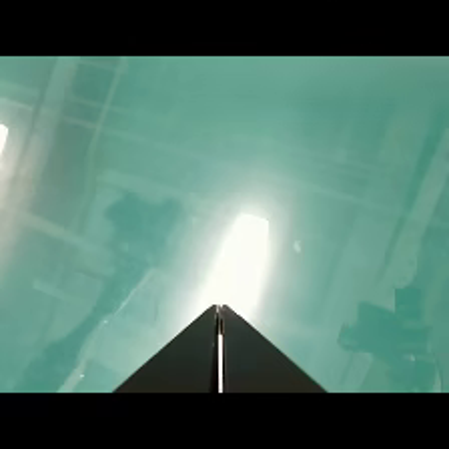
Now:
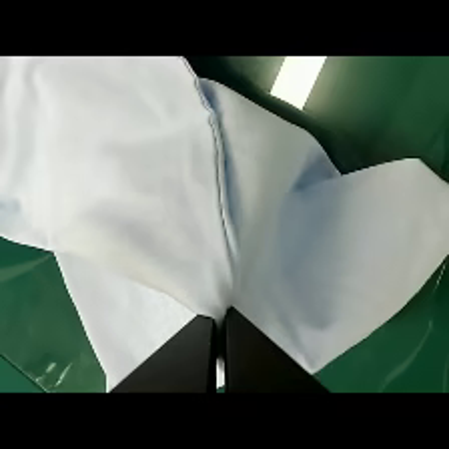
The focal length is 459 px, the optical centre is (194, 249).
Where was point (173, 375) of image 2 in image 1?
on the gripper
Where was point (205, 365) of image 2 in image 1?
on the gripper
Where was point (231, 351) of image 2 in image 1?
on the gripper
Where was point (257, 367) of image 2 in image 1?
on the gripper
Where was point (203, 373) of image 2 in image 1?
on the gripper
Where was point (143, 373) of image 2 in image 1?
on the gripper
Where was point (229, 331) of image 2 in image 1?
on the gripper
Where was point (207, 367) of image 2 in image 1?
on the gripper
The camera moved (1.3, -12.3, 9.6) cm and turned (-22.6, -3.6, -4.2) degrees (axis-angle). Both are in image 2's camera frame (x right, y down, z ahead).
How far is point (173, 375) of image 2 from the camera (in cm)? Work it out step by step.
In image 1: it moves with the camera, so can't triangulate
Depth ≈ 11.1 cm
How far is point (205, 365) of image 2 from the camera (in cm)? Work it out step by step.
In image 1: it moves with the camera, so can't triangulate
Depth ≈ 11.7 cm
